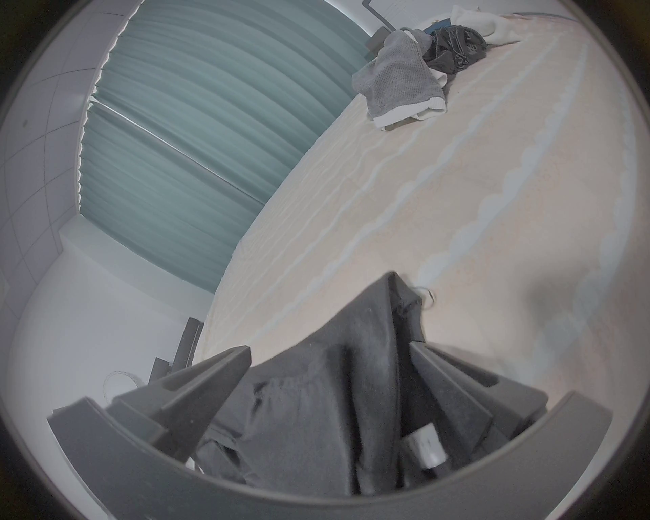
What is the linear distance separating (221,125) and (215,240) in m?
1.179

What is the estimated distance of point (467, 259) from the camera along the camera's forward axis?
0.088m

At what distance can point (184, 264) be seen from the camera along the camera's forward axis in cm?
188.5

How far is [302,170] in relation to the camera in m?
0.713

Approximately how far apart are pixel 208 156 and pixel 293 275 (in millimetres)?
1624

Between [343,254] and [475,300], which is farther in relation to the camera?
[343,254]

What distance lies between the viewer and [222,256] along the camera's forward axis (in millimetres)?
1918

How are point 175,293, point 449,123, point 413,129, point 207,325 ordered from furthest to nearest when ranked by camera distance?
point 175,293
point 207,325
point 413,129
point 449,123

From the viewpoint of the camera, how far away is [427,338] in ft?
0.283

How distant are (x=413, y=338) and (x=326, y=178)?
1.176 ft

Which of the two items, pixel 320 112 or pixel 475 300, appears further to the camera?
pixel 320 112

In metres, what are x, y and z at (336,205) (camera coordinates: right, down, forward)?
(0.018, -0.082, 0.258)

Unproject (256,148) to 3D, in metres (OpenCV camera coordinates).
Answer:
(-0.565, -0.921, 1.239)

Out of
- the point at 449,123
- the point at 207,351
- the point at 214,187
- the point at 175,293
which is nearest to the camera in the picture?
the point at 449,123

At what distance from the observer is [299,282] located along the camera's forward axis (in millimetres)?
234

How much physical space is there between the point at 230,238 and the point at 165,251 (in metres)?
0.954

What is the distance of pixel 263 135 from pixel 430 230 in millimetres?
1553

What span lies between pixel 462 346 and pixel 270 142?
63.46 inches

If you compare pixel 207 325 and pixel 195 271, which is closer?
pixel 207 325

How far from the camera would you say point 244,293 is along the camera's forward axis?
1.463ft

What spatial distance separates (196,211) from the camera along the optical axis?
1.518 meters

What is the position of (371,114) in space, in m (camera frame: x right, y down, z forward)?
(0.089, -0.273, 0.266)

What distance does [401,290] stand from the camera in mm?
106
